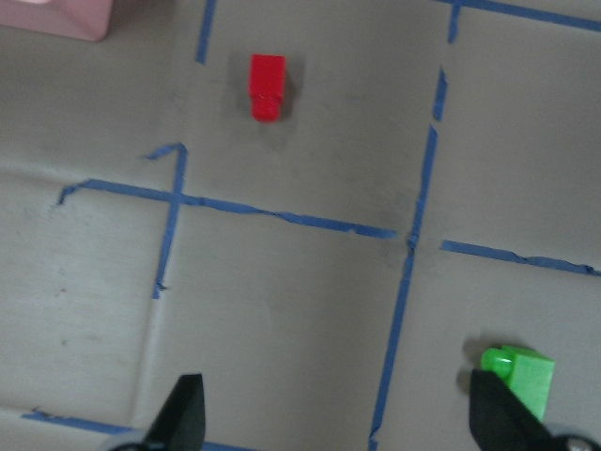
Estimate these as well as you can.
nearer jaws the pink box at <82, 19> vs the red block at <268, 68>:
the red block
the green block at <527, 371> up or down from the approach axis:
down
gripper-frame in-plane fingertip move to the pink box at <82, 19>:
left: 20.2cm; up: 21.0cm
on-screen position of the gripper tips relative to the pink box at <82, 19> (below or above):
below
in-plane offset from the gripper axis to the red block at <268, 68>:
left: 4.4cm; up: 17.3cm
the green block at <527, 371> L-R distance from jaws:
right: 19.7cm
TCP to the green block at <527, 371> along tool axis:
23.7cm
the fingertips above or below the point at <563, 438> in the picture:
above
